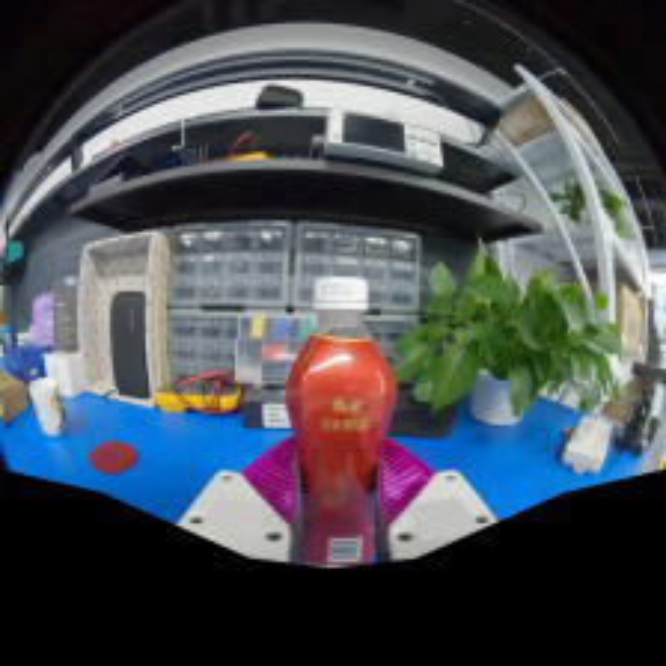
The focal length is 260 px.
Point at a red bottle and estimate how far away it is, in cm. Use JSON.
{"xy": [340, 390], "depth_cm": 9.4}
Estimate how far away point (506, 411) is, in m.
0.422
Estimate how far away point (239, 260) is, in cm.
53.3
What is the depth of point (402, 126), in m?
0.344
